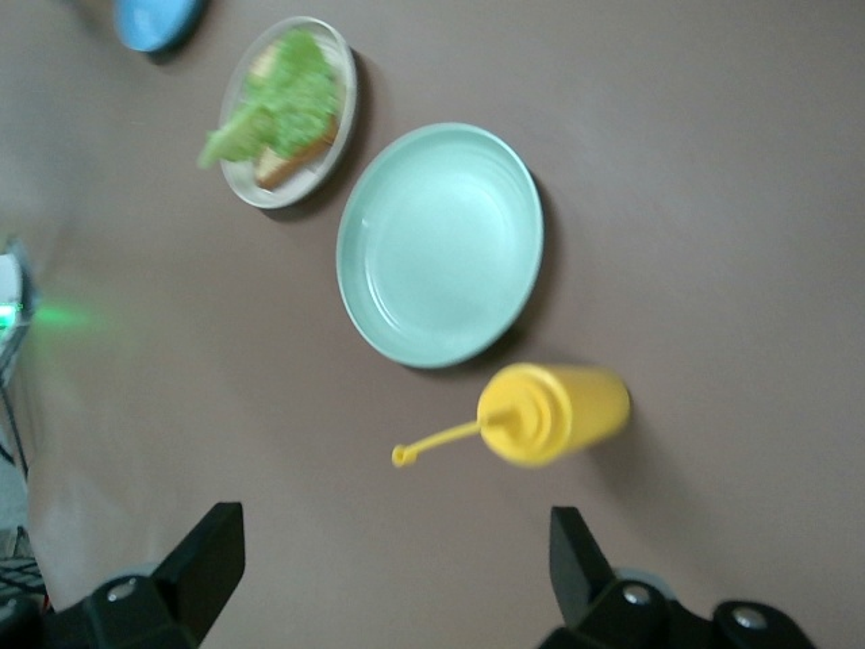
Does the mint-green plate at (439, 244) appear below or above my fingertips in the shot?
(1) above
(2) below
1
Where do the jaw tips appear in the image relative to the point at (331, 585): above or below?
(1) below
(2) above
2
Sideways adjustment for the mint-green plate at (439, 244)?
right by 0.7 in
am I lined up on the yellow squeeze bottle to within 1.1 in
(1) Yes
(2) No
2
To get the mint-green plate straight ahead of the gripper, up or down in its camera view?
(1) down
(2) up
2
